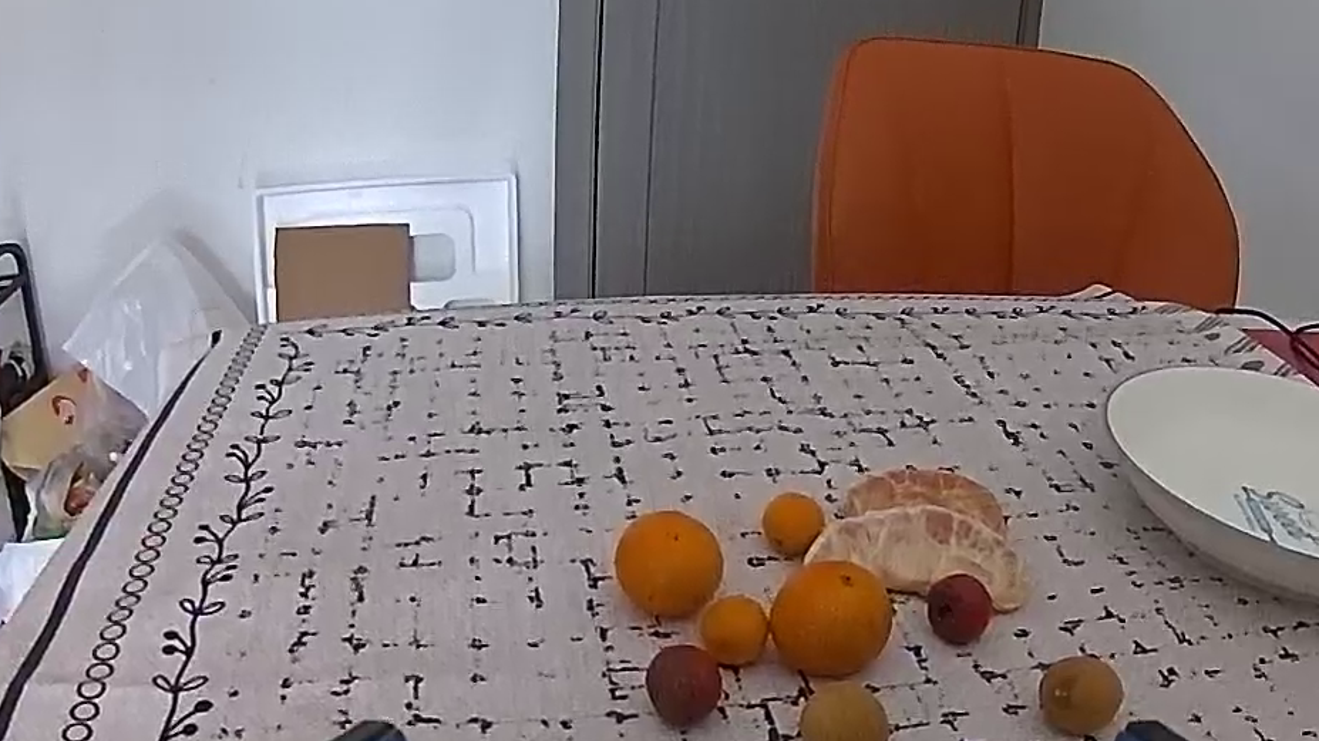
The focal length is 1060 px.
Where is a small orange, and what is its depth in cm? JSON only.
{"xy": [669, 559], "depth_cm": 37.2}
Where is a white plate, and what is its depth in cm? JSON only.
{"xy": [1309, 495], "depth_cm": 49.3}
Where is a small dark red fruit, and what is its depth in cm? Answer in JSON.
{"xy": [961, 610], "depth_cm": 37.5}
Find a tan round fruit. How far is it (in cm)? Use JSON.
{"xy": [843, 726], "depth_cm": 31.7}
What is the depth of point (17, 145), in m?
1.46
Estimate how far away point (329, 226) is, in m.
1.66
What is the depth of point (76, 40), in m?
1.42
